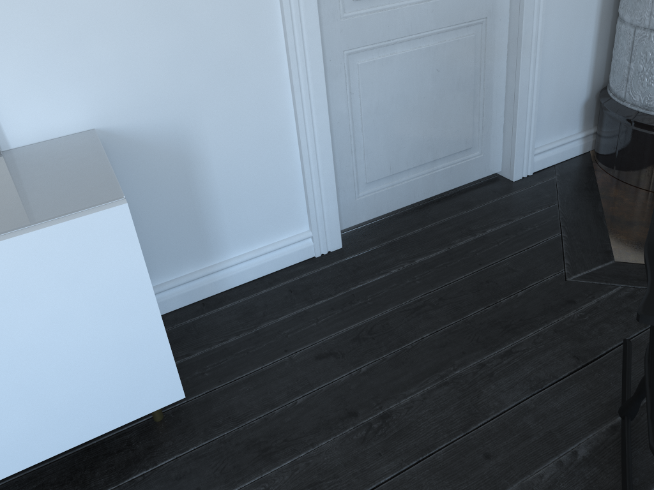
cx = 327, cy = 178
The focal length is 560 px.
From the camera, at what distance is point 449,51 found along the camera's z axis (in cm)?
229

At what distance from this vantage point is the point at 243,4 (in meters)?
1.77

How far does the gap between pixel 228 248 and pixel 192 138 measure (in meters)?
0.46

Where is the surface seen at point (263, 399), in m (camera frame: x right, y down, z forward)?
(-0.19, 0.65, 1.64)

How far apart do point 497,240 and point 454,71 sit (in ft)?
2.35

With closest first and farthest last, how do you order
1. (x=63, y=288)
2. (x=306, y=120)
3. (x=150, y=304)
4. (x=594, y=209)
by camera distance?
1. (x=63, y=288)
2. (x=150, y=304)
3. (x=306, y=120)
4. (x=594, y=209)

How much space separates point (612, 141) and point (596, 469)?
1607mm

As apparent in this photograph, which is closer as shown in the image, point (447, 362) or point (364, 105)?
point (447, 362)

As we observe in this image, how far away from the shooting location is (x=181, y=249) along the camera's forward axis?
199 cm

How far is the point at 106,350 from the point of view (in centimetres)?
136

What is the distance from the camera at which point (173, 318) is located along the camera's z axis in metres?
2.01

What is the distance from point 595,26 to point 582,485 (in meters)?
1.98

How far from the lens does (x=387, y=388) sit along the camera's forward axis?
64.4 inches

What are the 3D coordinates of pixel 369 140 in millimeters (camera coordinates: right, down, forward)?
(171, -153, 2261)

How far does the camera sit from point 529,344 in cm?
173

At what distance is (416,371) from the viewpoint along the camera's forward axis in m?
1.68

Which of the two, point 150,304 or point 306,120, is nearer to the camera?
point 150,304

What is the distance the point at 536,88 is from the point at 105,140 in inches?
70.8

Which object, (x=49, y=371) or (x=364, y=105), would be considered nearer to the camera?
(x=49, y=371)

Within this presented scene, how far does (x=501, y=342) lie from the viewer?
1749 millimetres

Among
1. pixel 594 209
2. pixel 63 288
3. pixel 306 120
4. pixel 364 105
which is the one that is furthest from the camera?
pixel 594 209

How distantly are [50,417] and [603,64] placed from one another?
8.65 feet

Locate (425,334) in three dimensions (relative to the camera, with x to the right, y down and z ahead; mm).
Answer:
(319, 504, 1816)
